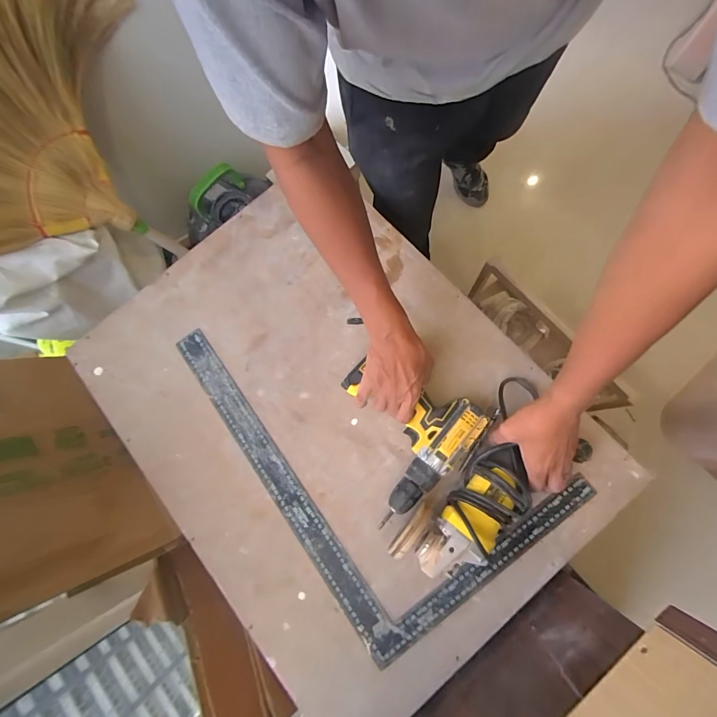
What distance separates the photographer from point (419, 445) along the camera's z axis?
0.539 m

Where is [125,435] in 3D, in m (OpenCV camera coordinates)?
(-0.400, 0.131, 0.619)

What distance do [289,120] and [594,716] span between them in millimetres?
559

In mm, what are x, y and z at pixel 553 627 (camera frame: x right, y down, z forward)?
(254, 351, 470)

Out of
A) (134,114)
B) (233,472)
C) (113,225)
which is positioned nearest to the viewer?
(233,472)

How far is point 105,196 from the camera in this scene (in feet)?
2.499

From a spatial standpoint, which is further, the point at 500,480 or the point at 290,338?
the point at 290,338

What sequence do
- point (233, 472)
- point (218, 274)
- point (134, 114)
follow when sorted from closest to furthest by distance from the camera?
1. point (233, 472)
2. point (218, 274)
3. point (134, 114)

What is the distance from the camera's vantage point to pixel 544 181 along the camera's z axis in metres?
1.340

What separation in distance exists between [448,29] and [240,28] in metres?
0.212

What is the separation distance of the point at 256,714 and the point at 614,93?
1928 millimetres

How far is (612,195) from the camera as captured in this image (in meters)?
1.246

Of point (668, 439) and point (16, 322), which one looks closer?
point (16, 322)

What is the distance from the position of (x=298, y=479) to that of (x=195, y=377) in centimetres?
26.3

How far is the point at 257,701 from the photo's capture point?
1.875 ft

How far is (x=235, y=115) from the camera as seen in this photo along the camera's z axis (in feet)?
1.091

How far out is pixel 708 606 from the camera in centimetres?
96.0

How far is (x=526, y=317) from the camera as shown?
1.198 m

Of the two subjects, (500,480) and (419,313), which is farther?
(419,313)

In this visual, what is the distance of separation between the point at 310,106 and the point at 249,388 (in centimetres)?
42.6

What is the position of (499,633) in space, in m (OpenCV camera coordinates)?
(0.201, 0.392, 0.515)

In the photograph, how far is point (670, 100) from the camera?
1.184 meters

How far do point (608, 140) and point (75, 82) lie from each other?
1.543 meters
